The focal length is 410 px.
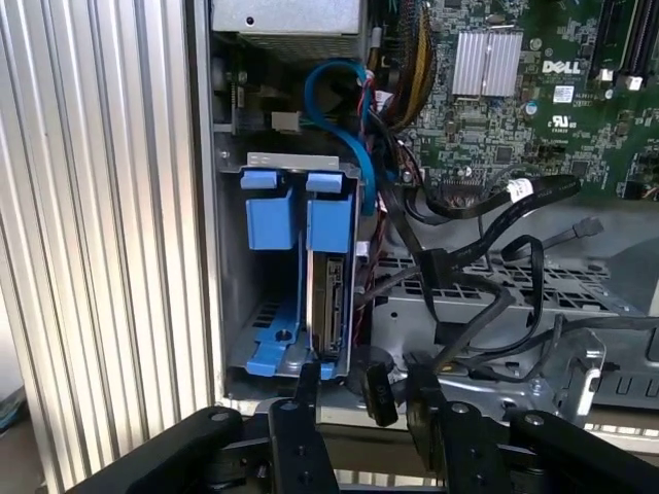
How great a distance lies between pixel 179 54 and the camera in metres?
0.34

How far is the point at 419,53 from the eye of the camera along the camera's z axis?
0.22 m

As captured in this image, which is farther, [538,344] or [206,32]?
[538,344]

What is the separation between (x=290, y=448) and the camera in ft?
0.29

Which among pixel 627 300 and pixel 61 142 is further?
pixel 61 142

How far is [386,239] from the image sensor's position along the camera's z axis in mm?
354

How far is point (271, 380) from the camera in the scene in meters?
0.23

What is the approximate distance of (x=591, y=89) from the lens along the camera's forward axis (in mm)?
290

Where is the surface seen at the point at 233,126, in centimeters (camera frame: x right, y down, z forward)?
(-4.8, -6.2, 20.0)

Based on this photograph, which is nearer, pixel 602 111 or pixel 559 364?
pixel 559 364

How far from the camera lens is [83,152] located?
36.7 centimetres

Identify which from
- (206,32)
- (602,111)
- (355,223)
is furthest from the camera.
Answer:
(602,111)

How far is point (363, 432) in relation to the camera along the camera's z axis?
222 millimetres

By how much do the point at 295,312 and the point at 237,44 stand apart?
172 millimetres

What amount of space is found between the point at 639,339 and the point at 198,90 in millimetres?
300

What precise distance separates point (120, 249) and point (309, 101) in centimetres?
26.1

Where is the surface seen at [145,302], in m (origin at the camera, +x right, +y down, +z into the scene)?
(-0.186, 0.050, 0.408)

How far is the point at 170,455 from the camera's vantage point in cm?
8.7

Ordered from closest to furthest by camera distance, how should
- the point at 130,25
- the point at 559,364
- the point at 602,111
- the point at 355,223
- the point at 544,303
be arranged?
the point at 355,223, the point at 559,364, the point at 544,303, the point at 602,111, the point at 130,25

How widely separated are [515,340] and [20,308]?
48.0 centimetres

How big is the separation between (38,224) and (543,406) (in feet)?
1.50

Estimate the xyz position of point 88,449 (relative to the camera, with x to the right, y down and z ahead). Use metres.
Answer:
(-0.289, 0.235, 0.479)

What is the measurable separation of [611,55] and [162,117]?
34.4 cm
